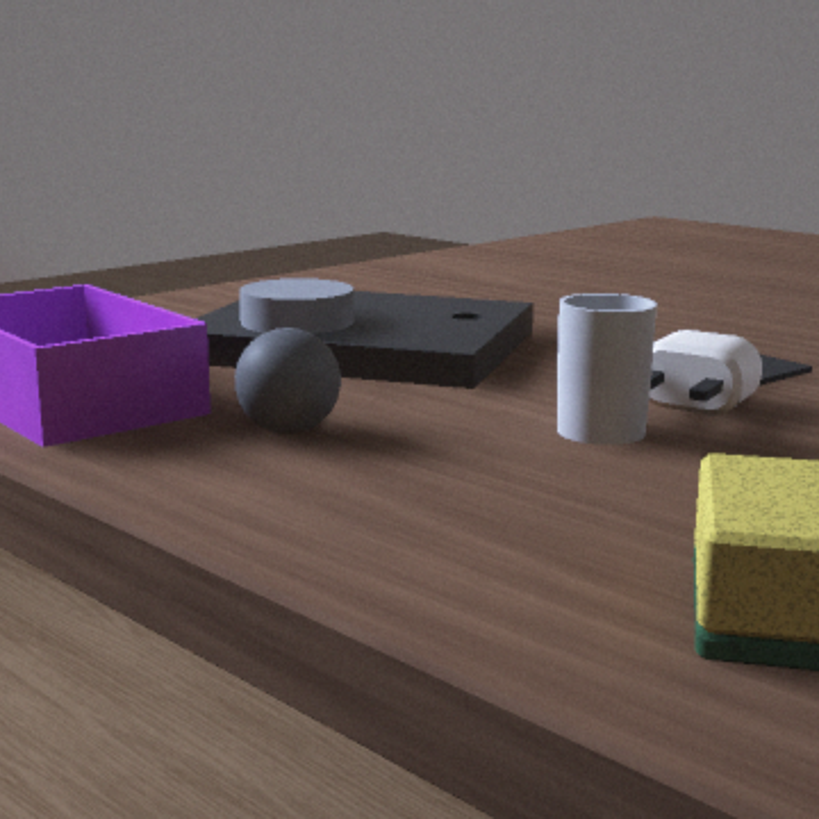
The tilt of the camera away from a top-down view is 74°.
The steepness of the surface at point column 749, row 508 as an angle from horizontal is 0°.
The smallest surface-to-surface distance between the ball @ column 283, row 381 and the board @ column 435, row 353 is 5.7cm.
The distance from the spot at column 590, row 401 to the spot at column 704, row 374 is 5.7cm.
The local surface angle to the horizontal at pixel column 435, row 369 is 90°.
